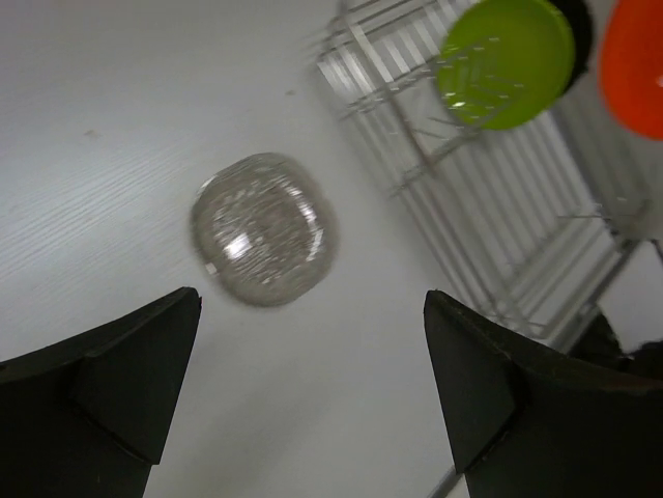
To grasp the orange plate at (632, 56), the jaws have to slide right.
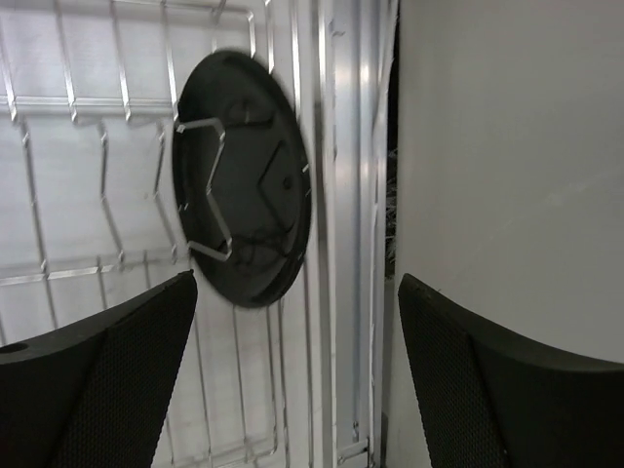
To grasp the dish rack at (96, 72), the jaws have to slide left.
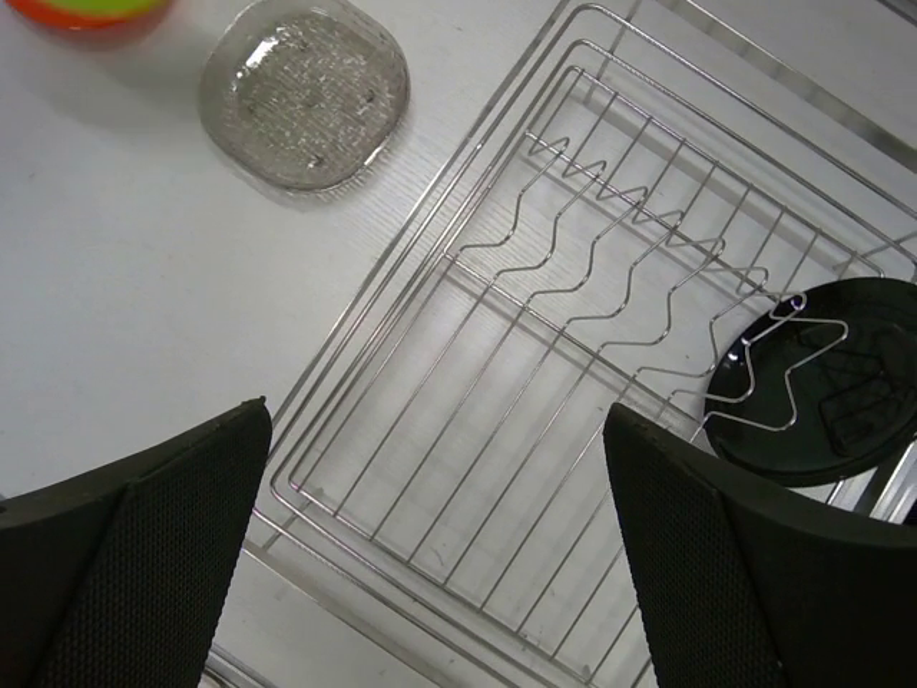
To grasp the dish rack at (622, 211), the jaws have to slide right.
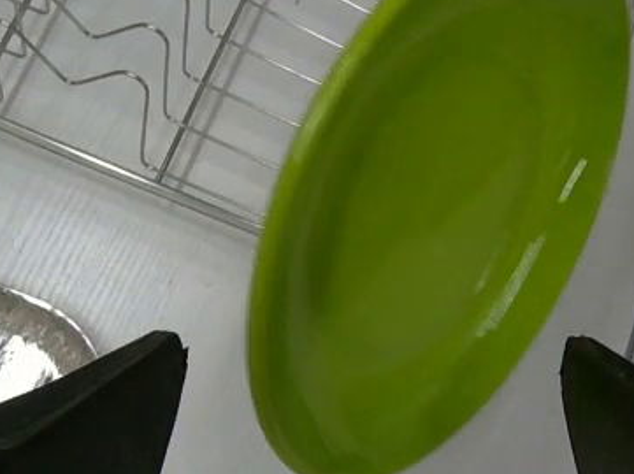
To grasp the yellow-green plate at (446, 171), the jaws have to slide right.
